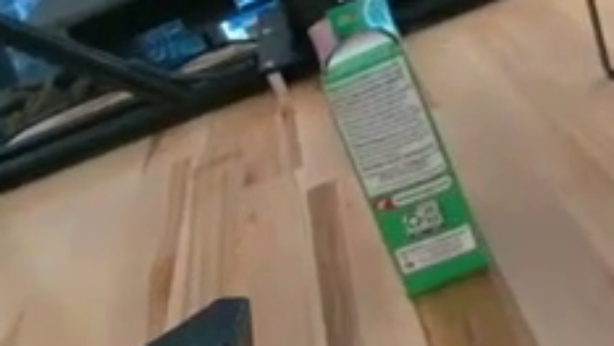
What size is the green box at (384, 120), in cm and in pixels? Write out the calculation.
Actual span: about 13.6 cm
Endpoints: (339, 8), (450, 282)
Apparent span = sqrt((450 - 339)^2 + (282 - 8)^2) = 296 px
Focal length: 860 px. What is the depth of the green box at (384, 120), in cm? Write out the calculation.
Distance = focal length * actual span / apparent span = 860 * 13.6 / 296 = 39.5 cm
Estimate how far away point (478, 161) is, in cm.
50.0
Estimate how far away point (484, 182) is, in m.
0.476
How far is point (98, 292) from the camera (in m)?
0.526
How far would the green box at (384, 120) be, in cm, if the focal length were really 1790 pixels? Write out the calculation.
Distance = focal length * actual span / apparent span = 1790 * 13.6 / 296 = 82.2 cm
